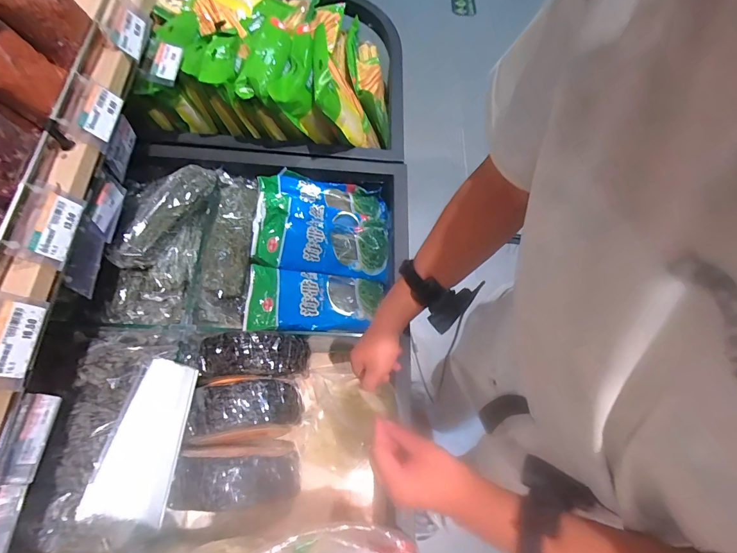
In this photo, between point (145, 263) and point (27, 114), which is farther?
point (145, 263)

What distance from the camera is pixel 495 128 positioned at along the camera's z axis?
0.389 meters

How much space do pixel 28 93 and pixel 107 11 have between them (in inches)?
8.69

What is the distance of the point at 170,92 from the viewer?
2.391 ft

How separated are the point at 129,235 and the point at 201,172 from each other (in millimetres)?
195

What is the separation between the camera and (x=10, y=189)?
17.81 inches

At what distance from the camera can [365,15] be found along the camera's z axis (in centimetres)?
110.2

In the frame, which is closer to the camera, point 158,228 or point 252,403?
point 252,403

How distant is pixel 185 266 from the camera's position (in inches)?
29.68

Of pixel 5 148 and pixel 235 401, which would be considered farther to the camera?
pixel 235 401

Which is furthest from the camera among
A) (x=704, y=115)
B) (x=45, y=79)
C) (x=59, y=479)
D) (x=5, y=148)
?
(x=59, y=479)

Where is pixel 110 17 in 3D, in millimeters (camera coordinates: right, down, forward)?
(-409, -410, 612)

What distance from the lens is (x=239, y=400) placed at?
1.941 ft

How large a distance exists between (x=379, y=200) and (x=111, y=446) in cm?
66.5

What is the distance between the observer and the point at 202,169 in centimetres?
79.7

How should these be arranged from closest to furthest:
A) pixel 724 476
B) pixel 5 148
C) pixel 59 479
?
1. pixel 724 476
2. pixel 5 148
3. pixel 59 479

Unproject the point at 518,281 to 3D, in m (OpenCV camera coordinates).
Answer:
(0.155, 0.005, 0.393)

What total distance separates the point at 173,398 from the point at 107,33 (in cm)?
58.2

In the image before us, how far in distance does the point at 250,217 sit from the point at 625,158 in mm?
682

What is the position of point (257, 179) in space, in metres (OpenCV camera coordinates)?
(-0.239, -0.210, 0.832)

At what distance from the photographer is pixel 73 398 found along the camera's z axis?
62.0cm

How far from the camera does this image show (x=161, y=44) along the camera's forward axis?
0.721 metres

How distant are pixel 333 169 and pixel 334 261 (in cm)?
20.9
